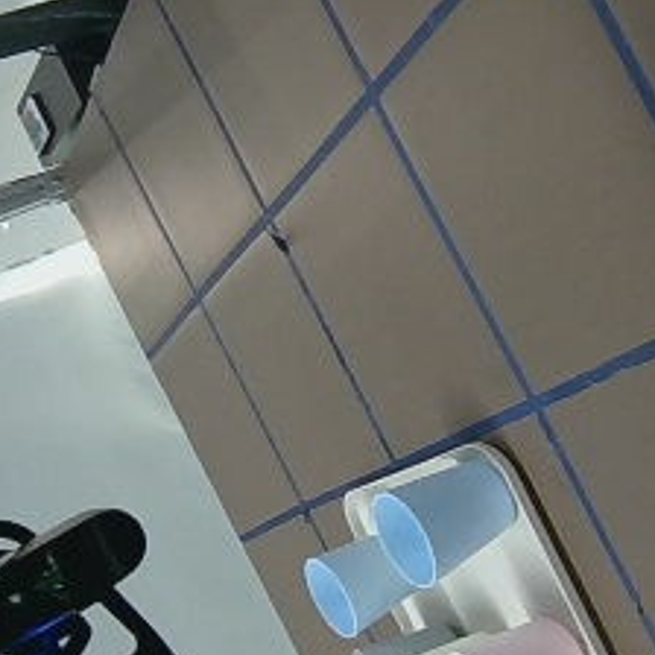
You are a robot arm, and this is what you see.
A ruler laid along the cup near (440,519) would read about 101 mm.
The estimated width of the cup near (440,519) is 63 mm.
